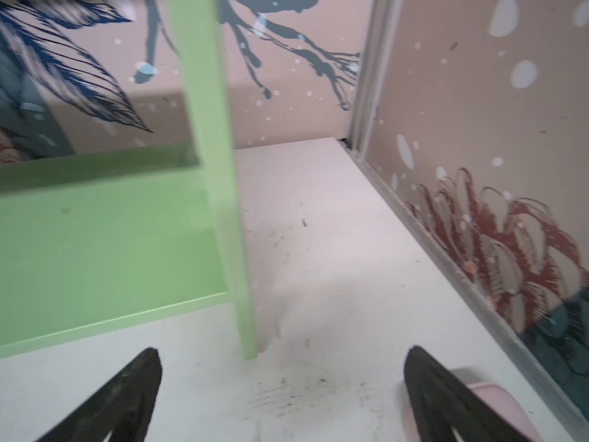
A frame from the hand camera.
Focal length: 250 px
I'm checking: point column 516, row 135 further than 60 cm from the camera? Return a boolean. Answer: False
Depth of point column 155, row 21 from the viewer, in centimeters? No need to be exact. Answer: Approximately 37 cm.
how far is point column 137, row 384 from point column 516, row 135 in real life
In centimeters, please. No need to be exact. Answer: Approximately 37 cm.
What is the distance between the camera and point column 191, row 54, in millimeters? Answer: Approximately 69 mm.
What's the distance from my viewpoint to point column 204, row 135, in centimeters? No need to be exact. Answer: Approximately 9 cm.
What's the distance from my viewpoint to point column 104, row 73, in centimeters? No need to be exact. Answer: Approximately 39 cm.
